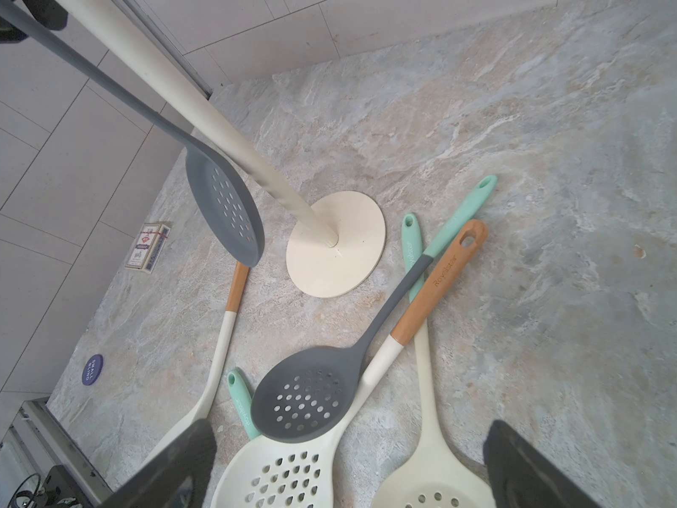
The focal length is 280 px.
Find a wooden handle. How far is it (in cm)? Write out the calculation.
Position in the image: (457, 256)
Endpoints: (396, 340), (481, 222)
Size in pixels = √((481 - 396)² + (340 - 222)²) = 145 px
Actual size ≈ 12.6 cm
Depth = focal length · actual size / size in pixels = 280 · 12.6 / 145 = 24.3 cm
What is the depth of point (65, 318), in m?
0.596
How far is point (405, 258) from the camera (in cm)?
31.4
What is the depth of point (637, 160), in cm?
25.8
